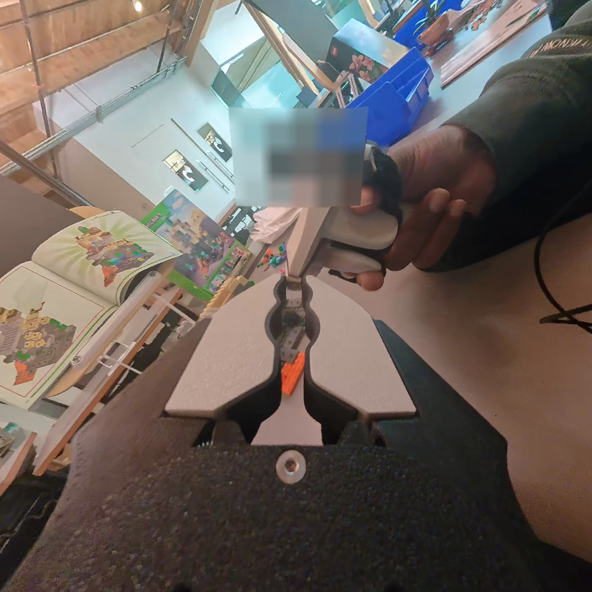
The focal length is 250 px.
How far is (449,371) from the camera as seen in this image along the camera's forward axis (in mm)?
172

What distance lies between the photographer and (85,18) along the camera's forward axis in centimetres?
326.5

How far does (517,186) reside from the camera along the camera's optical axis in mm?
200

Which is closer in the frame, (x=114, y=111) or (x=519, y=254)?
(x=519, y=254)

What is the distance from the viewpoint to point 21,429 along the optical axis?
3151 millimetres

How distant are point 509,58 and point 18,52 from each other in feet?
16.396

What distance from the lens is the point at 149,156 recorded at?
4.550m

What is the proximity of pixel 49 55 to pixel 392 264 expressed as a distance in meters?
5.476

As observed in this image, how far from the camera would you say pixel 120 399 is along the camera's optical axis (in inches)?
2.54

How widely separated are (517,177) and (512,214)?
0.027 m

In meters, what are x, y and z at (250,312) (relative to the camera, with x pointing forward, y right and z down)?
(0.097, -0.018, 0.006)

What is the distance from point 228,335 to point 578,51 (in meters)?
0.277

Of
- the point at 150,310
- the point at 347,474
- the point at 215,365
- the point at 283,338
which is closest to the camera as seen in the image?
the point at 347,474

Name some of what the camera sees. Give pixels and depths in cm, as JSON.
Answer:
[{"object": "open instruction booklet", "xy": [80, 272], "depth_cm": 44.6}, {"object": "grey table", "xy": [464, 352], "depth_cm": 17.2}, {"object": "orange studded brick", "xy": [292, 373], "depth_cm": 27.8}]

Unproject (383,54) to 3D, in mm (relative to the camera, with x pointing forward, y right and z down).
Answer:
(849, 298, -824)

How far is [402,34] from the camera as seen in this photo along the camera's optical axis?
3.596 feet

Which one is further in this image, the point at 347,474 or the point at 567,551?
the point at 567,551

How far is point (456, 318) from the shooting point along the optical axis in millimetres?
191
